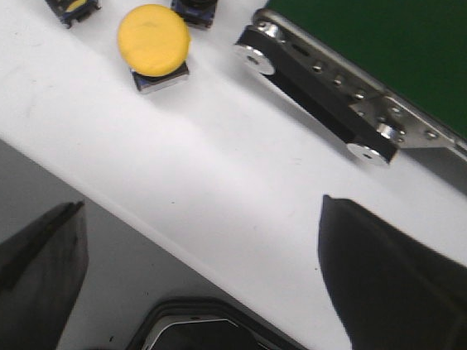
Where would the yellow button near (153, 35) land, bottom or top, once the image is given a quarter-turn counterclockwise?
bottom

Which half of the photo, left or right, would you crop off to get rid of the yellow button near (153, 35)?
left

